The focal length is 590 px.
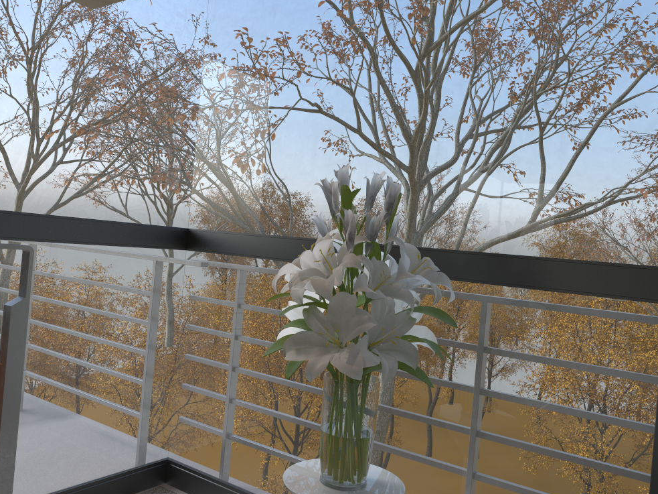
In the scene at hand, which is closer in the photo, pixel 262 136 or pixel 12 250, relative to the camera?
pixel 262 136

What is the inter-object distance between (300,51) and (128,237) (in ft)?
9.64

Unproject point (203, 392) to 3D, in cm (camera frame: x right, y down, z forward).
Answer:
(-150, 174, 713)

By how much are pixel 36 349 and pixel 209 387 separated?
5178 cm

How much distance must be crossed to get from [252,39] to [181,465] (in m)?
9.10

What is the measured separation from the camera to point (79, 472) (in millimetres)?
6315

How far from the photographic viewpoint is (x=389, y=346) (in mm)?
1398

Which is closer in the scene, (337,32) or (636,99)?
(636,99)

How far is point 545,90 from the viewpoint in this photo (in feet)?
46.3

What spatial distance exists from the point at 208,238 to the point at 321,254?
1.13m

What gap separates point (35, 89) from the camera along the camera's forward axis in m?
19.0

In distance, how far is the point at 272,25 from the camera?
480 centimetres

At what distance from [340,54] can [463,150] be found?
192 inches

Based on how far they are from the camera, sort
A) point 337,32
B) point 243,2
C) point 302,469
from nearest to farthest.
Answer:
point 302,469
point 337,32
point 243,2

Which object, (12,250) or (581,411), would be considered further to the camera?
(12,250)

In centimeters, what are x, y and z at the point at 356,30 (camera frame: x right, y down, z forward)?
(57, -452, 1238)

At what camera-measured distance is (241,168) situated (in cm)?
1170

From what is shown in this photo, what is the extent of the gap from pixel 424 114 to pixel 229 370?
24.4 feet

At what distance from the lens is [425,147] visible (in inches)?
547

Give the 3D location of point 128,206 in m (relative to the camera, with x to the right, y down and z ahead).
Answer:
(-1.64, -0.33, 4.82)

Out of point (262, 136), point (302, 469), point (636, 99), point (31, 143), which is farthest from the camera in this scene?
point (31, 143)

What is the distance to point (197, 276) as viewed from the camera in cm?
505

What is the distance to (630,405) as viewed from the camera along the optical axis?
4326 cm
